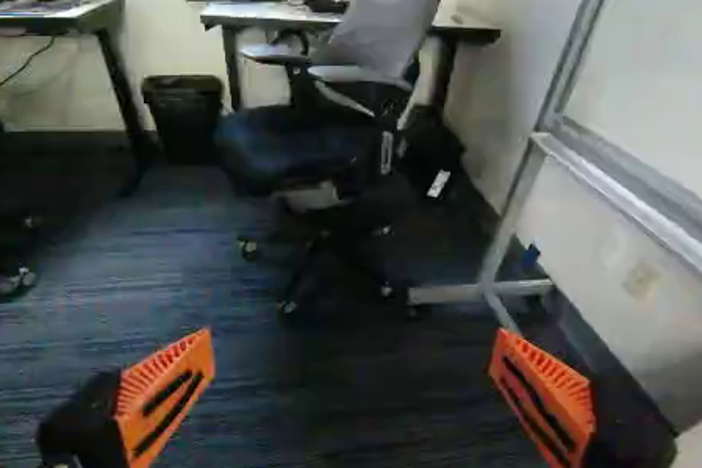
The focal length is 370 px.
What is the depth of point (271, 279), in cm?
145.2
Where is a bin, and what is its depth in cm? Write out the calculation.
Pixel: (185, 115)
Opposite edges: (182, 75), (182, 163)
Apparent size = 163 - 75 = 88 px
Actual size ≈ 46.2 cm
Depth = focal length * actual size / apparent size = 370 * 46.2 / 88 = 194.2 cm
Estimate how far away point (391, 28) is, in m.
0.983
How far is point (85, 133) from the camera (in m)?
2.176
